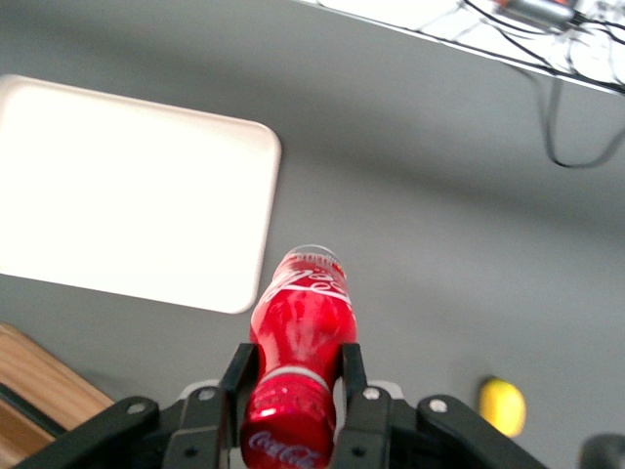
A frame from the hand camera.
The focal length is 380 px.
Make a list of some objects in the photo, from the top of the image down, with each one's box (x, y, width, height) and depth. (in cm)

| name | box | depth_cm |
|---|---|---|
| white rectangular tray | [0, 76, 280, 237] | 51.2 |
| yellow object | [479, 377, 47, 61] | 52.9 |

